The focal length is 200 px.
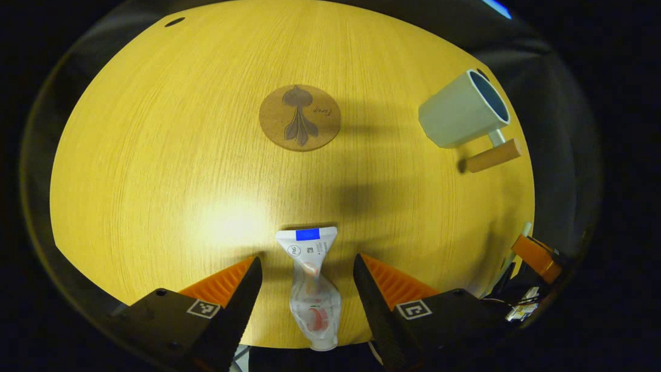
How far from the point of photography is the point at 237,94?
0.563ft

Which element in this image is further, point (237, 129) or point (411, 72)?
point (411, 72)

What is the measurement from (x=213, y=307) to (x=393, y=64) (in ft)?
1.213

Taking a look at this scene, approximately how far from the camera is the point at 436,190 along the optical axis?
213mm

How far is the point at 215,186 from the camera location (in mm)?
155

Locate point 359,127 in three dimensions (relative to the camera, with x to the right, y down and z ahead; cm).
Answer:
(3.2, -7.2, 20.1)

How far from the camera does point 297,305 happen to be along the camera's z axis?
0.134m

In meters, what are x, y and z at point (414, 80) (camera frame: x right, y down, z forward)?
(0.135, -0.182, 0.241)

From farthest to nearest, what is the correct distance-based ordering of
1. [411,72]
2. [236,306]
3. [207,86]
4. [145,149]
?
[411,72] → [207,86] → [145,149] → [236,306]

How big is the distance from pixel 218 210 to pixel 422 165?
0.224 metres

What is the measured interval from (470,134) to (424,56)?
0.248m

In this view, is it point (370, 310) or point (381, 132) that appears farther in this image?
point (381, 132)

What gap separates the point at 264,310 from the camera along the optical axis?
14.7cm

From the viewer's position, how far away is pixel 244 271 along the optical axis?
117 mm

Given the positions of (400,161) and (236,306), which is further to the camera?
(400,161)

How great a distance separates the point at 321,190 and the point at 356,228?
0.053 m

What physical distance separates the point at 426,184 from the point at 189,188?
0.828ft

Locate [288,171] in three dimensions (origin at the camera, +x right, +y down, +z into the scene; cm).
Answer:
(-3.8, -1.5, 17.6)

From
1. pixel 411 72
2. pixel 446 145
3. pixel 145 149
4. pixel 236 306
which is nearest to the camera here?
pixel 236 306

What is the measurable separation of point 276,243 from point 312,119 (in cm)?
14.2

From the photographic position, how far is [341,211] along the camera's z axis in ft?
0.595

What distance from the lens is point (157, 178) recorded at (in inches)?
5.41

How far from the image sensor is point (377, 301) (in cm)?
9.0
